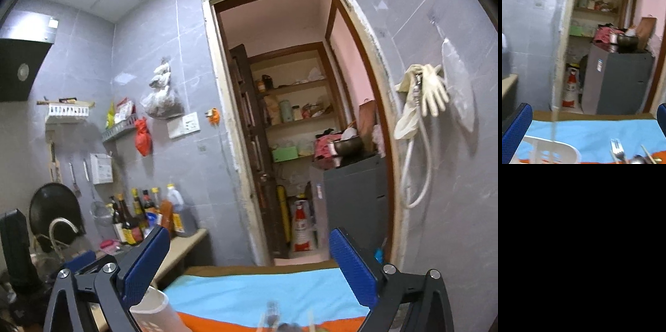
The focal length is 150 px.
**Give the depth of the doorway located at (x=626, y=15) relative to the camera.
1) 127.8 inches
2) 72.7 inches
3) 41.4 inches**
2

**Checking: how far is the spot at pixel (x=637, y=13) from my camera right now?
1) 22.9 inches
2) 13.7 inches
3) 64.1 inches
4) 38.3 inches**
3

**Estimate the distance that separates the spot at pixel (x=583, y=101) and the doorway located at (x=626, y=15).
1) 51.1 inches
2) 92.4 inches**
1

**Camera-wise, the spot at pixel (x=569, y=155) or the spot at pixel (x=583, y=101), which is closer?
1) the spot at pixel (x=583, y=101)
2) the spot at pixel (x=569, y=155)**
2

**For the spot at pixel (x=646, y=26) and the spot at pixel (x=548, y=143), how much farther from the camera is the first?
1) 88.4 inches
2) 357.4 inches
3) 177.8 inches
4) 44.0 inches**
4

**From the camera's point of view, is the spot at pixel (x=528, y=85) more than 20 inches away?
1) No
2) Yes**
2

**How far is the spot at pixel (x=631, y=131) from me, looking through this camera?
1) 17.4 inches
2) 28.1 inches**
1

